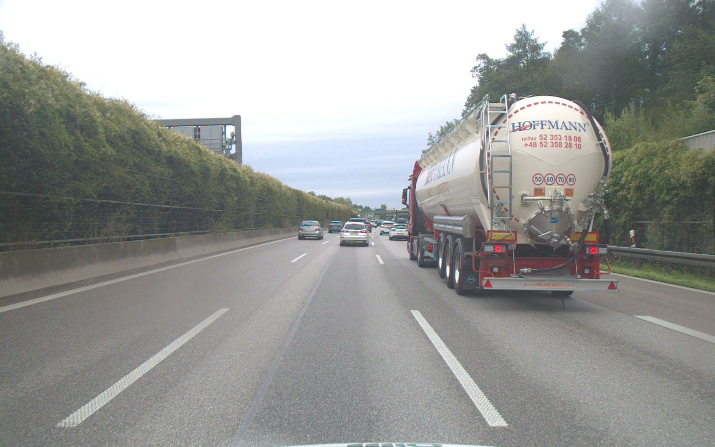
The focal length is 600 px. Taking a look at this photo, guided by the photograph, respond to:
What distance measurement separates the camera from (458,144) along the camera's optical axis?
14.9m

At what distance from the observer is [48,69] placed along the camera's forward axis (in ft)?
46.9

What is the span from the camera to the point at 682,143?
20779mm

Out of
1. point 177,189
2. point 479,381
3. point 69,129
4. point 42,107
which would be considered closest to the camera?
point 479,381

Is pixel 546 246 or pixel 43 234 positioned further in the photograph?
pixel 43 234

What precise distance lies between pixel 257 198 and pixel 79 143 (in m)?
27.8

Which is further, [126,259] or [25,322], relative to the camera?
[126,259]

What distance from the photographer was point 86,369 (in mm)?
6191

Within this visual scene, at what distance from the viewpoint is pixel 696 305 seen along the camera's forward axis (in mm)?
11728

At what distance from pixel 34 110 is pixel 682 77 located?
147 feet

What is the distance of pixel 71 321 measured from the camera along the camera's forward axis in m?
8.97

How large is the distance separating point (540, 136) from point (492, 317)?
9.54 ft

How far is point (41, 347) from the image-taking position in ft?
23.3

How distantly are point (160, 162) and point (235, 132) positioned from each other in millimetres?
20509

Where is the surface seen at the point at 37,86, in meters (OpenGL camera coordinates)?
(-6.86, 2.67, -12.66)

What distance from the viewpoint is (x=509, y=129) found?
391 inches

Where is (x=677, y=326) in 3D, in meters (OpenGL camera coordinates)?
(4.78, -1.55, -9.16)

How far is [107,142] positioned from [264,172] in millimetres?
30168

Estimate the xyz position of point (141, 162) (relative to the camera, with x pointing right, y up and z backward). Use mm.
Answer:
(-7040, 1722, -19097)

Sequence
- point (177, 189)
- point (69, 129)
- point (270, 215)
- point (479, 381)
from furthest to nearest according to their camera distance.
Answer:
1. point (270, 215)
2. point (177, 189)
3. point (69, 129)
4. point (479, 381)

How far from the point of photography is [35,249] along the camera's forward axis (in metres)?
12.8

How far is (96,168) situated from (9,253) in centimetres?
462

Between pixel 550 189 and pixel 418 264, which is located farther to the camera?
pixel 418 264
